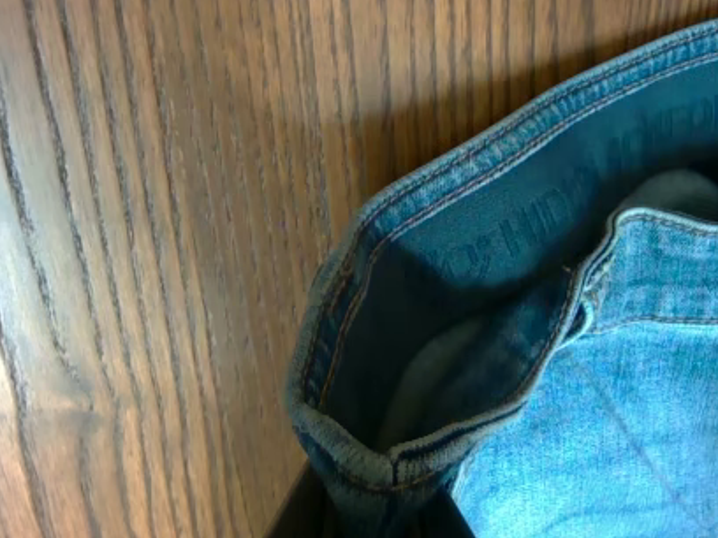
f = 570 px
**What's the depth of the spot at <80, 530> in this frame? No need to be exact. Say it as you would aloud.**
Seven inches

**Out of the spot at <192, 521> and the spot at <261, 164>, which is closer in?**
The spot at <261, 164>

**does the spot at <264, 322> sit further than 2.7 inches away from the lens**
Yes

**Looking at this photo, what's the depth of the spot at <250, 341>? No need to be exact. Say it as you would aloud.**
Six inches

